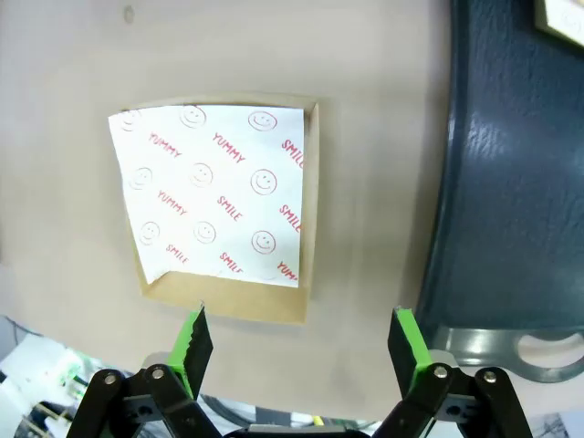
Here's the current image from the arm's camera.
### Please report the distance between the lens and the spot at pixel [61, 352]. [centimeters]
It's 52.0 cm away.

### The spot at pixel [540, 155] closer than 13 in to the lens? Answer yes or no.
Yes

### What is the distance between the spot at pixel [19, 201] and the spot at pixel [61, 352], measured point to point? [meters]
That's roughly 0.410 m.

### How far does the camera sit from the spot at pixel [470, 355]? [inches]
Estimated at 8.4 in.

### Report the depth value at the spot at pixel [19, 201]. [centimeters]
The depth is 27.4 cm.

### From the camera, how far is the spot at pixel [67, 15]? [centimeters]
It's 20.1 cm away.

